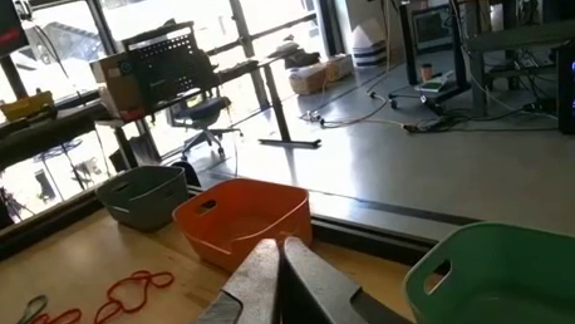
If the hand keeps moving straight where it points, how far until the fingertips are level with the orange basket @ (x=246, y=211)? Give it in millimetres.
Counting only the direction the gripper points, the orange basket @ (x=246, y=211) is ahead of the jaw tips by 376 millimetres.
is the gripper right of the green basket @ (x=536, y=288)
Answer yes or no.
No
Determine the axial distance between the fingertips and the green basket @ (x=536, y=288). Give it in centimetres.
Measured along the approach axis, the fingertips are short of the green basket @ (x=536, y=288) by 13.6 centimetres.
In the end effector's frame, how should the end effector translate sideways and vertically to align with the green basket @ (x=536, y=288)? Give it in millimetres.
The alignment correction needed for the green basket @ (x=536, y=288) in the gripper's own frame is 187 millimetres to the right and 104 millimetres down.
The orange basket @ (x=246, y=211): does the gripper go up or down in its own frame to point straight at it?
For pointing at the orange basket @ (x=246, y=211), the required vertical shift in the gripper frame is down.
